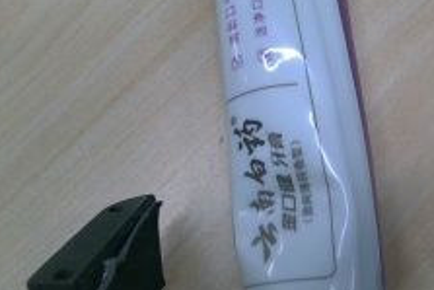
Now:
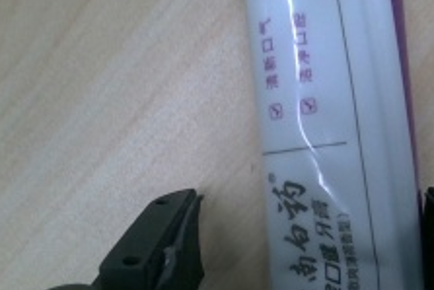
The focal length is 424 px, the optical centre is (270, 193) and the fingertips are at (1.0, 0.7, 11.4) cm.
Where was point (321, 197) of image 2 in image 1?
[275, 129]
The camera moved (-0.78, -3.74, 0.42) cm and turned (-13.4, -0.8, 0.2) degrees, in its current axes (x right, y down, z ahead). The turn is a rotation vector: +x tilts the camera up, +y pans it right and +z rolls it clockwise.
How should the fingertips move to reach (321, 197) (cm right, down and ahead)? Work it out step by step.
Match in image 1: (275, 129)
Lens distortion: small
With the camera's turn undone = (275, 129) rotated by (13.4, 0.8, -0.2) degrees = (281, 22)
Disparity in y = 22 − 197 = -175 px
Pixels from centre = 22 − 193 = -171 px
Depth = (focal length × move down − pixels from centre × move ahead) ÷ disparity = (424 × (-3.74) − (-171) × 0.42) ÷ (-175) = (-1585.76 − (-71.82)) ÷ (-175) = -1513.94 ÷ (-175) = 8.7 cm
Right of the camera = (x − centre x) × depth ÷ focal length = (321 − 270) × 8.7 ÷ 424 = 1.0 cm
Down from the camera = (y − centre y) × depth ÷ focal length = (197 − 193) × 8.7 ÷ 424 = 0.1 cm
Offset = (right, down, depth) − fingertips = (1.0, 0.1, 8.7) − (1.0, 0.7, 11.4) = (0.0, -0.6, -2.7) cm
Would the fingertips close on that exact spot? maybe
